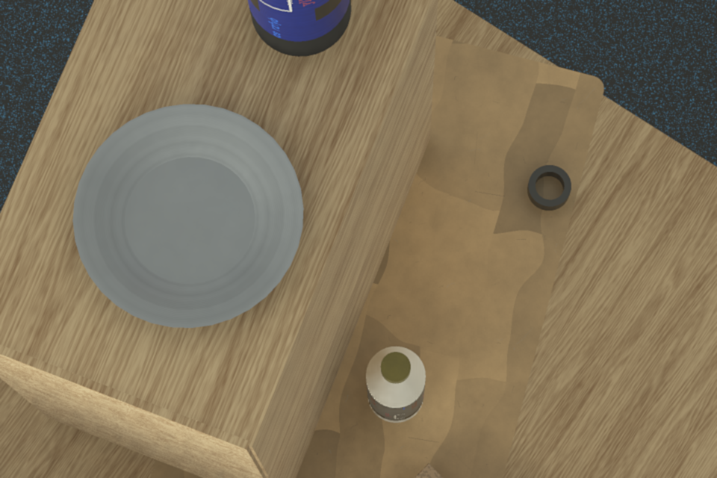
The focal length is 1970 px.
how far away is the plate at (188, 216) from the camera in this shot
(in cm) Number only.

167

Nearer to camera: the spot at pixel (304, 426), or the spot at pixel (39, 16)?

spot at pixel (304, 426)

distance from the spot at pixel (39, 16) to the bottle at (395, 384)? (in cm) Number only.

119

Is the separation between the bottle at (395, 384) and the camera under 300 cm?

yes

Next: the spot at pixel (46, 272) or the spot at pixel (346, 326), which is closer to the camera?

spot at pixel (46, 272)

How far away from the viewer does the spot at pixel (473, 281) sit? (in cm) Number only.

216

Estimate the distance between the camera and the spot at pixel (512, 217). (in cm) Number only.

217

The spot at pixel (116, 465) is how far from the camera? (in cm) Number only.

212

